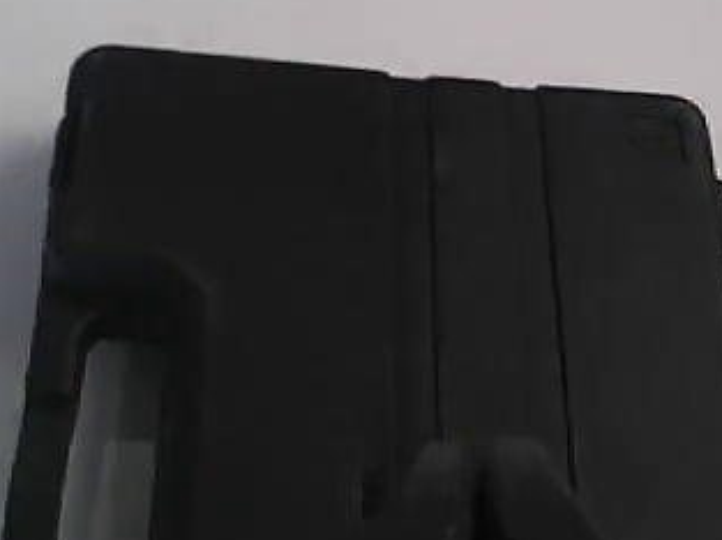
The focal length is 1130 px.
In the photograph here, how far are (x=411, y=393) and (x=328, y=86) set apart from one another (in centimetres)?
10.8

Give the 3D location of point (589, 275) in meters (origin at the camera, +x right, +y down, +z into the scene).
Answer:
(0.071, 0.002, 0.349)

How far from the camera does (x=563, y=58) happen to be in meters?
0.46

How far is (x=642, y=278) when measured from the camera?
13.83 inches

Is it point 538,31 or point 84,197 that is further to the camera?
point 538,31

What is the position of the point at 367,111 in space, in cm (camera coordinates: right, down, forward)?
(0.2, -5.1, 36.7)

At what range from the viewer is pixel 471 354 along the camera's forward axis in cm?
33.2

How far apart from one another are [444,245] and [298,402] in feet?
0.22

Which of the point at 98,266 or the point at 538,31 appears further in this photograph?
the point at 538,31

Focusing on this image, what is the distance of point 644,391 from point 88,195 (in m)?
0.17

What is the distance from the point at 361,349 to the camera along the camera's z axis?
328mm

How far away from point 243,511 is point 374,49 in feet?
0.70

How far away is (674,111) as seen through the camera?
385mm

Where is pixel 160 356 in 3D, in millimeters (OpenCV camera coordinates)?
(-64, 28, 374)

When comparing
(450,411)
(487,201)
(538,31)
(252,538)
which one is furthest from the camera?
(538,31)

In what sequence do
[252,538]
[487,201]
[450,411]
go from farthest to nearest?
[487,201]
[450,411]
[252,538]

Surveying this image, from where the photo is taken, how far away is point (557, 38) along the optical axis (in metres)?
0.46

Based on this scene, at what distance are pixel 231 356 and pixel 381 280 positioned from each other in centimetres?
5.0

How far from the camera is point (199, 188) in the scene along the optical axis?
1.133 ft

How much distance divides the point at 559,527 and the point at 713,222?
0.958 ft

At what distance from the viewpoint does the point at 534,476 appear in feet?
0.35

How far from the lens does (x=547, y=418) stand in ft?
1.07
